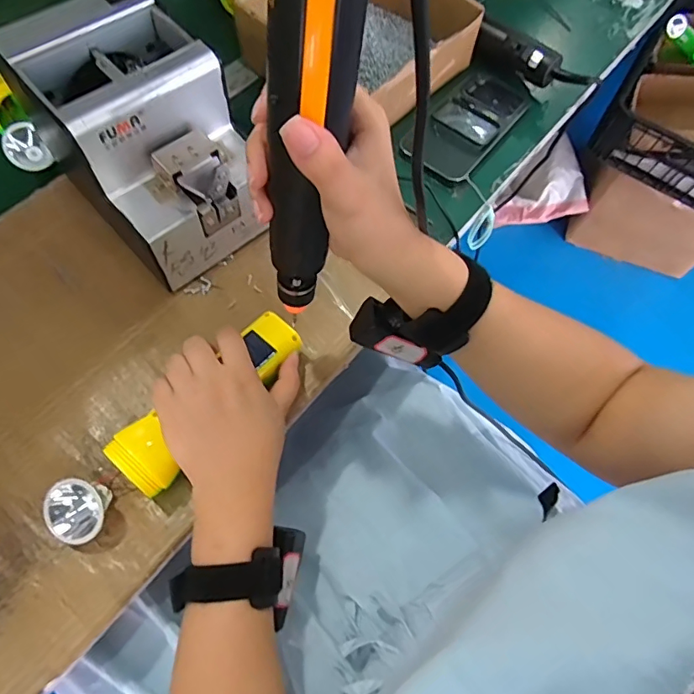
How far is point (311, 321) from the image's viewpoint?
1.467ft

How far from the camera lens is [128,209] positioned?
39.4 centimetres

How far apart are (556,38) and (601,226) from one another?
2.526 ft

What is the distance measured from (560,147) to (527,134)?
78.9 centimetres

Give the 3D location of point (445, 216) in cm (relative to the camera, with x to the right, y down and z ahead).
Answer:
(9.9, -13.1, 49.3)

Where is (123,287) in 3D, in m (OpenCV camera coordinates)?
(-0.200, -0.053, 0.444)

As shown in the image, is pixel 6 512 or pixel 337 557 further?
pixel 337 557

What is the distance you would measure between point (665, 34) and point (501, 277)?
69.9 centimetres

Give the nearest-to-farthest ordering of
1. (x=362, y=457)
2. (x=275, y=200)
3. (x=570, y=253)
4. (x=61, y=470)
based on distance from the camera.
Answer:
(x=275, y=200)
(x=61, y=470)
(x=362, y=457)
(x=570, y=253)

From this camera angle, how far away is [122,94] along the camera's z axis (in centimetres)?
34.8

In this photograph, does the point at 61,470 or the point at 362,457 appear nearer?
the point at 61,470

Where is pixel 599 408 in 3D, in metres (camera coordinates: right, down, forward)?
(0.177, 0.043, 0.346)

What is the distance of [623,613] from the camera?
0.615 ft

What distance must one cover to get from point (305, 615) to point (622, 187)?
3.923ft

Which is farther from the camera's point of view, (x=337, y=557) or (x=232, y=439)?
(x=337, y=557)

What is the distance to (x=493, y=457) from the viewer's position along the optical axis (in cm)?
48.0

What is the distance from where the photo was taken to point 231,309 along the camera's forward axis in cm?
44.1

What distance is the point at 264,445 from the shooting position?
353mm

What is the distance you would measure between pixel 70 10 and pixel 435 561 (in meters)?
0.516

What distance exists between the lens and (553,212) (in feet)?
4.225

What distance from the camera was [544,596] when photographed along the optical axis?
21.1cm

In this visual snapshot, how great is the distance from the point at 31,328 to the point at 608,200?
125.9cm

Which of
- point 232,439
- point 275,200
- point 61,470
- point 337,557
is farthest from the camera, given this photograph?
point 337,557
